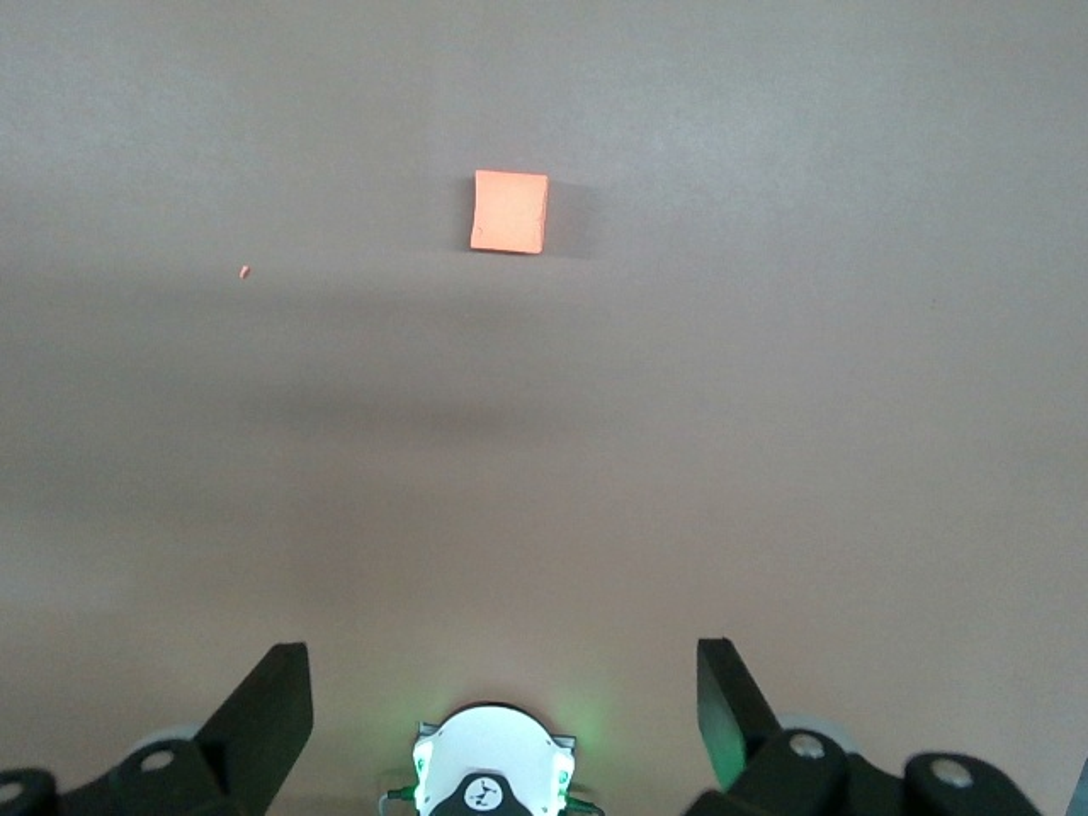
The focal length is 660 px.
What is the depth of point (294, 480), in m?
0.691
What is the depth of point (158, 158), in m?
0.600
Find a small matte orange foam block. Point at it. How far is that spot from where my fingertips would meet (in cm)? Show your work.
Where the fingertips would meet: at (504, 650), depth ~ 16.4 cm
Small matte orange foam block: at (512, 199), depth ~ 54.5 cm
Ahead = object depth - fingertip depth = 54.5 - 16.4 = 38.1 cm
Right of the fingertips ~ -1.9 cm
Down from the fingertips ~ -23.5 cm
Straight-line distance = sqrt(ahead**2 + right**2 + down**2) = sqrt(38.1**2 + (-1.9)**2 + (-23.5)**2) = 44.8 cm
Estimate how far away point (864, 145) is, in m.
0.573
